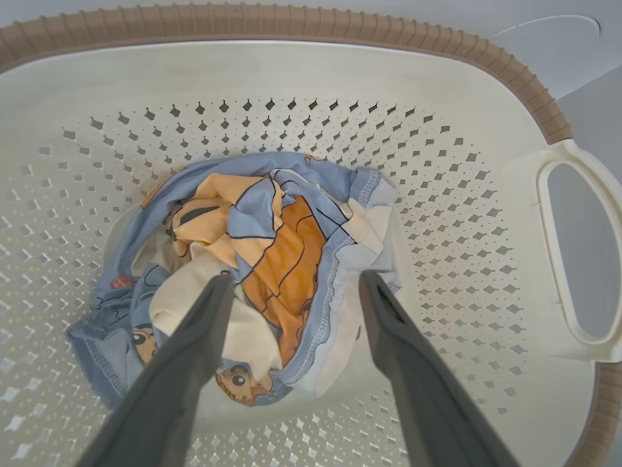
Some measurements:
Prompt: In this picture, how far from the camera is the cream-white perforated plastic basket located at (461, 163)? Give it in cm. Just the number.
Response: 20.8

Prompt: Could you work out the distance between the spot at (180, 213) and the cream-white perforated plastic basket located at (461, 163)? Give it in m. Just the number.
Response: 0.181

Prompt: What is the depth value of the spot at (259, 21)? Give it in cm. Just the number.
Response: 12.2

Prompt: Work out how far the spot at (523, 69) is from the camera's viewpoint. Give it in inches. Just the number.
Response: 6.2

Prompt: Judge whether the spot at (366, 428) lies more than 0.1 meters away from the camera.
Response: Yes.

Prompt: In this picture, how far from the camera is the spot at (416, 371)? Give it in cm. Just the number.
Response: 6.9

